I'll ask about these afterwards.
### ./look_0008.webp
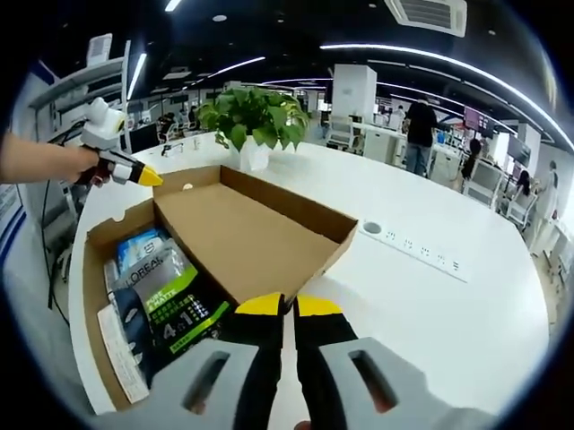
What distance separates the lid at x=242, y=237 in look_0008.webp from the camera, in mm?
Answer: 216 millimetres
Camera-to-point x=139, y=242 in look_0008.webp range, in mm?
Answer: 252 millimetres
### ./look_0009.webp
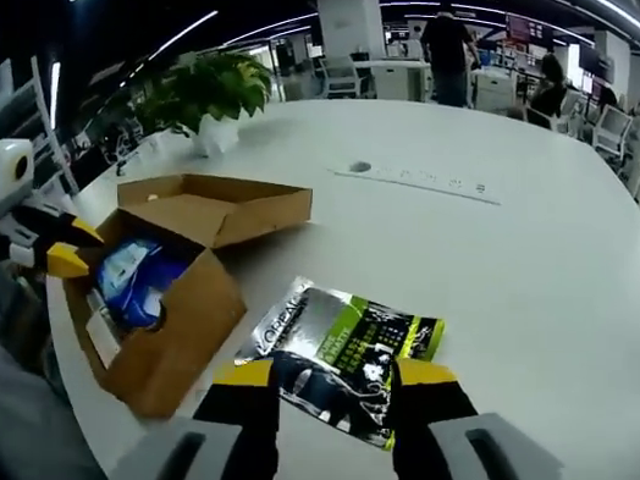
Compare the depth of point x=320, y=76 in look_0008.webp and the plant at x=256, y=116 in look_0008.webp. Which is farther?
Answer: point x=320, y=76 in look_0008.webp
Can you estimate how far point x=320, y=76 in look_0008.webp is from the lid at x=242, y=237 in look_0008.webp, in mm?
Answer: 6417 millimetres
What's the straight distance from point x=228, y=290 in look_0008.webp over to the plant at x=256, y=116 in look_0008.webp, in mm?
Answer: 500 millimetres
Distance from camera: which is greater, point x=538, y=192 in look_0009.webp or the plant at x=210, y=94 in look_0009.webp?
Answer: the plant at x=210, y=94 in look_0009.webp
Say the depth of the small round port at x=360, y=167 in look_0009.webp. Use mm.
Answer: 445 millimetres
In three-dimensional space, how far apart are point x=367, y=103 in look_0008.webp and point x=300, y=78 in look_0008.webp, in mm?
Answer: 2342 millimetres
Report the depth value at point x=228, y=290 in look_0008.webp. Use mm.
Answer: 143 millimetres
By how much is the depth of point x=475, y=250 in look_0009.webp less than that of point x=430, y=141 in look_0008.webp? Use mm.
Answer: 1572 millimetres
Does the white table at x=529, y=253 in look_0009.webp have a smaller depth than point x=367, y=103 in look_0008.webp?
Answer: yes
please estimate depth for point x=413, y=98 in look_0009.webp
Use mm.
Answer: 2622 millimetres
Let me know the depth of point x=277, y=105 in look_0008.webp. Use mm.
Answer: 513 millimetres
